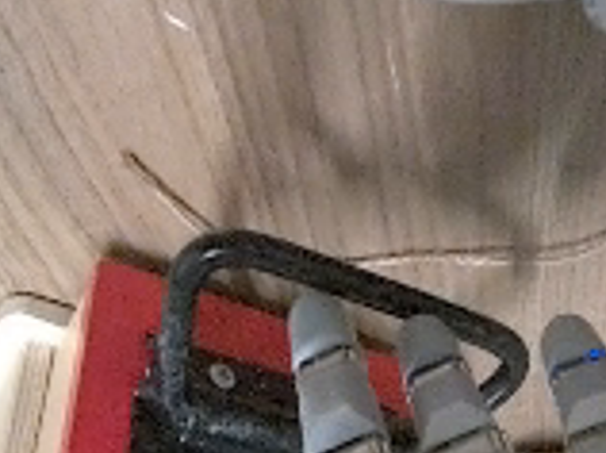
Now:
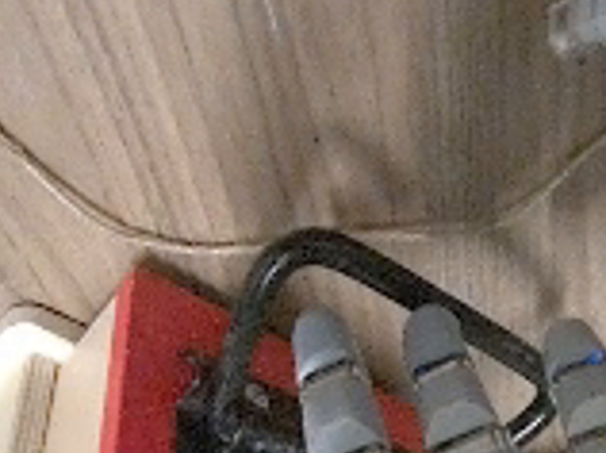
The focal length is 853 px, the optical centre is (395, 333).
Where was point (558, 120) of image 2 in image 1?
out of view
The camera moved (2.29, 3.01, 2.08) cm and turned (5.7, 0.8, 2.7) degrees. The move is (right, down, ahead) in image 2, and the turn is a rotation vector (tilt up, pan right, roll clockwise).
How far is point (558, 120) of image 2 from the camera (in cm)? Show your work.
In image 1: out of view, so can't triangulate
Depth ≈ 22.8 cm
